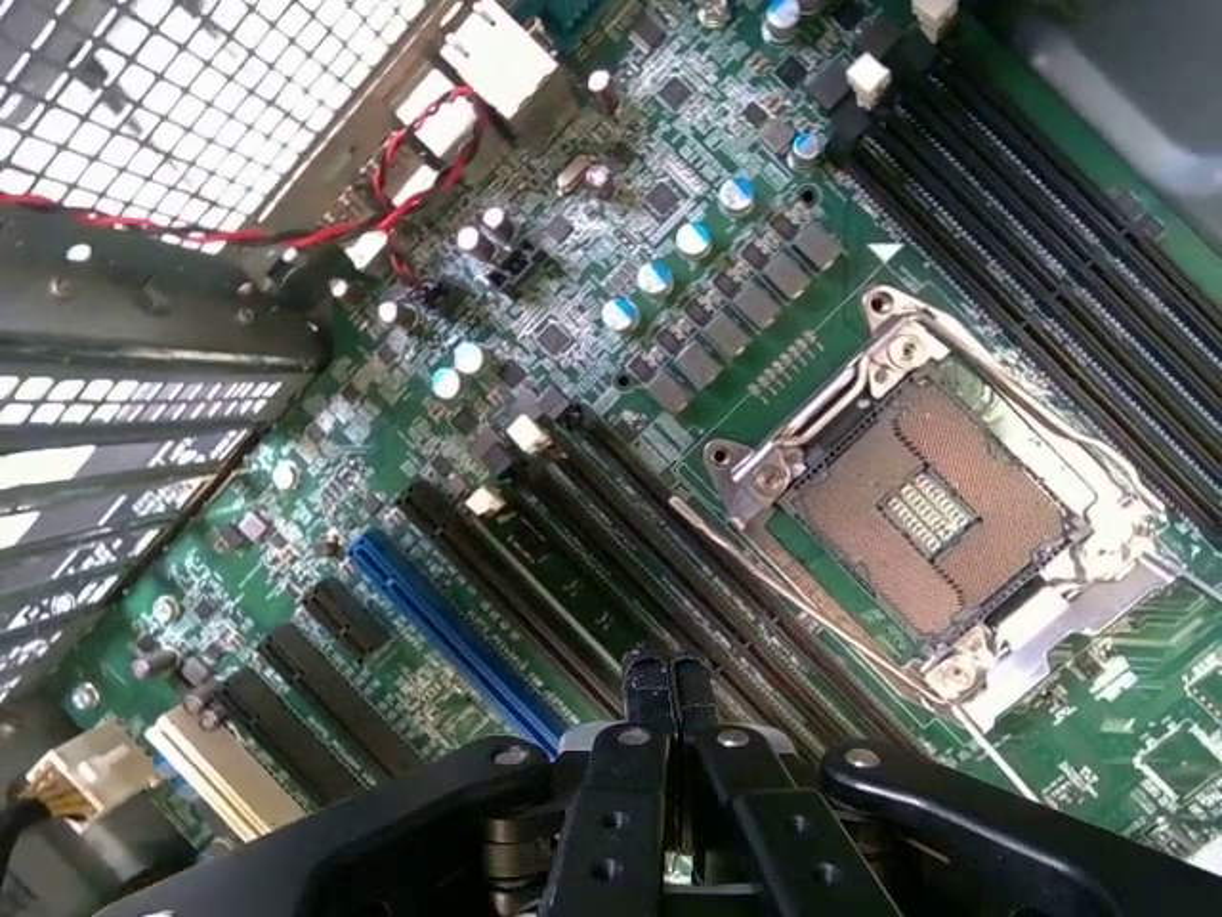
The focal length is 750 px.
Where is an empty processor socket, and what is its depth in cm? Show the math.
Position in the image: (936, 505)
Opposite edges: (852, 430), (1011, 592)
Span in the image = sqrt((1011 - 852)**2 + (592 - 430)**2) = 227 px
True span ~ 5.8 cm
Depth = focal length * true span / span in the image = 750 * 5.8 / 227 = 19.2 cm
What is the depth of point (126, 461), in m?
0.18
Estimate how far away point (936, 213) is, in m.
0.19
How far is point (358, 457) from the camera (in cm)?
21.6
